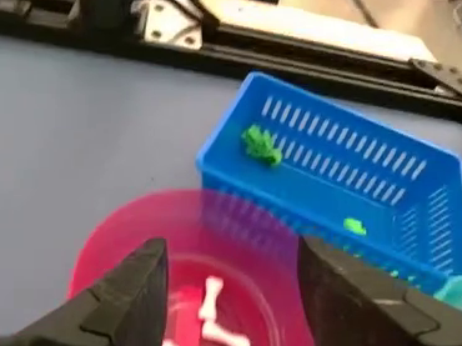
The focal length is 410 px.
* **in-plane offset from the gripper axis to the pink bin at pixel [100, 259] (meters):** left 0.054; down 0.040
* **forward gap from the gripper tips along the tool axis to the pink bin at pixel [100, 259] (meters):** 0.070
